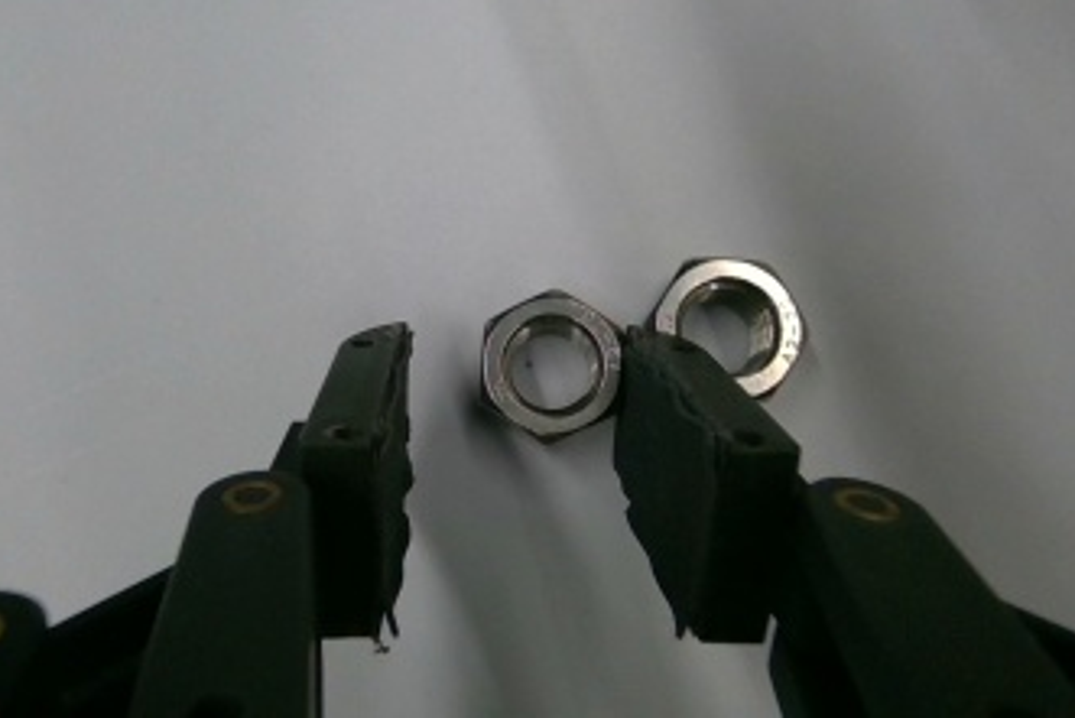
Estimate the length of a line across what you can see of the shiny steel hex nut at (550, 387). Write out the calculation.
True size ≈ 2.3 cm
Opposite edges: (550, 294), (550, 440)
Apparent size = 440 − 294 = 146 px
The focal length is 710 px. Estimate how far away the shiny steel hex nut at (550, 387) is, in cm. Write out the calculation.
Distance = focal length × true size / apparent size = 710 × 2.3 / 146 = 11.2 cm
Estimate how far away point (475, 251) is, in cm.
12.3
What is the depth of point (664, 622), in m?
0.11
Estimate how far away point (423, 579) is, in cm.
11.2
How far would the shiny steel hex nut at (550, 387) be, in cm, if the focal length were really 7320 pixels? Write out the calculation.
Distance = focal length × true size / apparent size = 7320 × 2.3 / 146 = 115.3 cm
